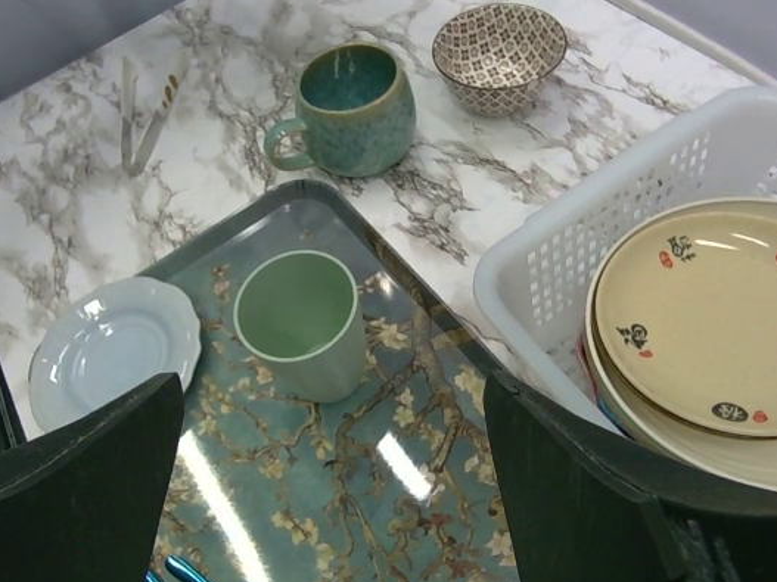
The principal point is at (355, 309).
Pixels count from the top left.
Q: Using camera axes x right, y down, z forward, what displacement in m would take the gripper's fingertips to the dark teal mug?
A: (0.001, -0.177, 0.320)
